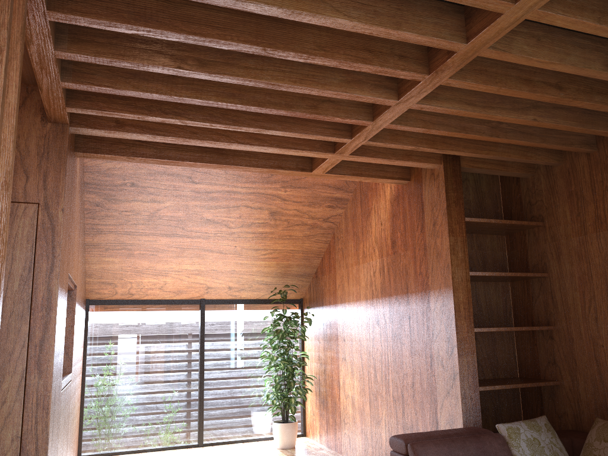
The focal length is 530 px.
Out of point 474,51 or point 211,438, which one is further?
point 211,438

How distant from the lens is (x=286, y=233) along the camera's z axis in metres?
5.31

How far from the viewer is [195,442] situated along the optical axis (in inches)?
220

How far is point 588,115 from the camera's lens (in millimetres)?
3117

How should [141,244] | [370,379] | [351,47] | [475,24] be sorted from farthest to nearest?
[141,244]
[370,379]
[351,47]
[475,24]

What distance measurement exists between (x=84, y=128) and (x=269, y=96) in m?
1.05

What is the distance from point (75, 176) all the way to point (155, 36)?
1666 millimetres

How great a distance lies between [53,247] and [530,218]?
10.8 ft

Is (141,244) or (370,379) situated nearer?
(370,379)

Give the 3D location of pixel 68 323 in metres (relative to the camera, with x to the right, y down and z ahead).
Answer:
(-1.82, 0.69, 3.93)

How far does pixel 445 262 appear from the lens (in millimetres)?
3602

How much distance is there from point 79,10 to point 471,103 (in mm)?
1930

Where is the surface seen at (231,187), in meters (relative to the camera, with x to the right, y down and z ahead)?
(-0.72, -0.39, 4.69)

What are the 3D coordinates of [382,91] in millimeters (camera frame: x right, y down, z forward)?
(350, -696, 2629)

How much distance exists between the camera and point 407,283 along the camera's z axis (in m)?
4.06

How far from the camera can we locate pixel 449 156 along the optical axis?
3707 millimetres

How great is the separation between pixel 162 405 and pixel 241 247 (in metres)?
1.90

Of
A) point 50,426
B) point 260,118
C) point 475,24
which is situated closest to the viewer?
point 475,24

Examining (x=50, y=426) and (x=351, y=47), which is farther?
(x=50, y=426)

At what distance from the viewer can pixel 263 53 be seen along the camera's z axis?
2168 mm

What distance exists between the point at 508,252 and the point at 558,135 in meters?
1.16

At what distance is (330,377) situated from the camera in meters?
5.39

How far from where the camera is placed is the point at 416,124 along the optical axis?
3008mm
